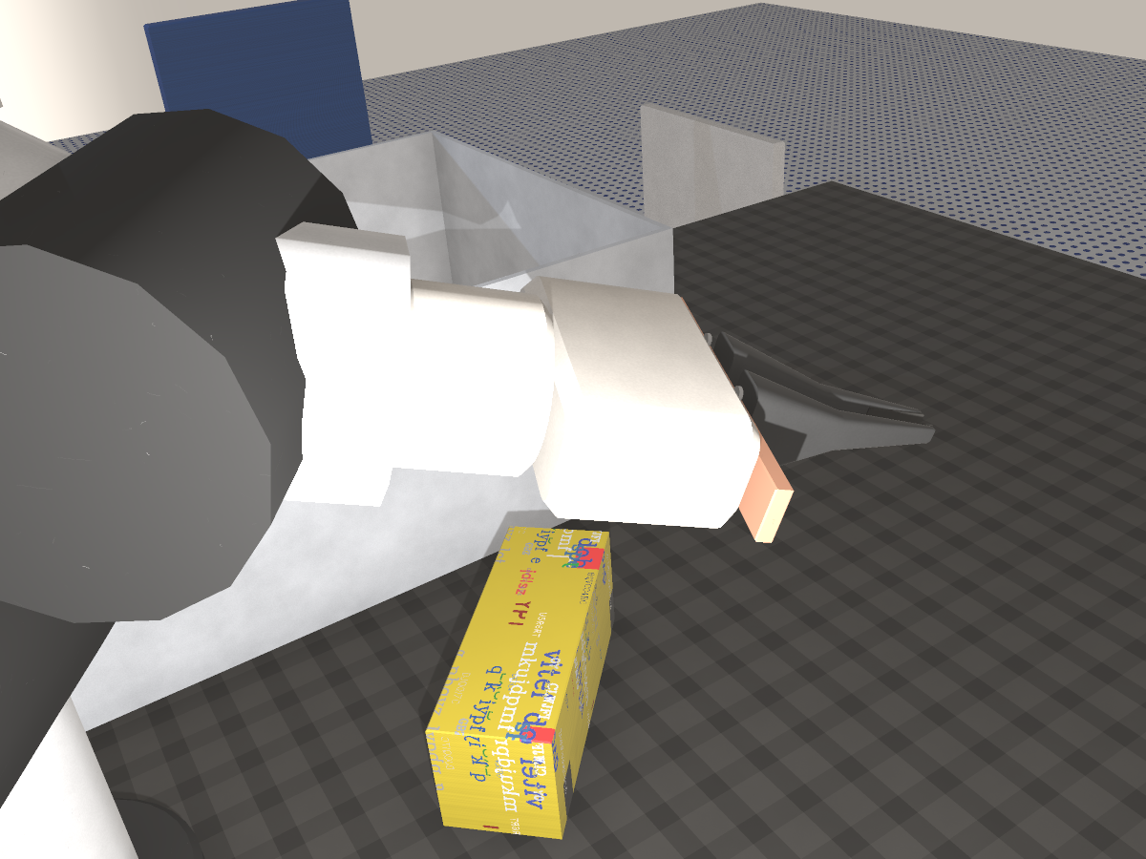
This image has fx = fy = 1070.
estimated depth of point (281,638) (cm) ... 76.0
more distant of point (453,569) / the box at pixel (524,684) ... point (453,569)
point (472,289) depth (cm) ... 32.5
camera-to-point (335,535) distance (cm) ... 75.1
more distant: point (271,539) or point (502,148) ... point (502,148)
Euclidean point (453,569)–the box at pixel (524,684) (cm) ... 23.2
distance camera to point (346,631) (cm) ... 77.1
